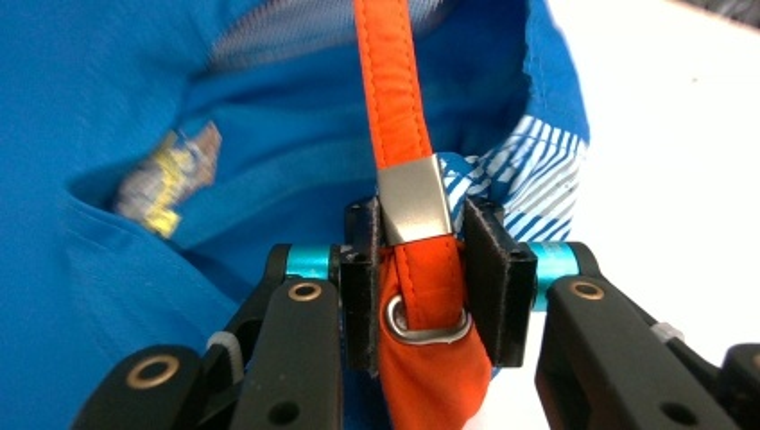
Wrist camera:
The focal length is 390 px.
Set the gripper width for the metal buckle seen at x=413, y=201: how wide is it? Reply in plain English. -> Roughly 0.6 in.
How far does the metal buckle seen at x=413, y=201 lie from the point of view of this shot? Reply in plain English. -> Close to 3.7 in.
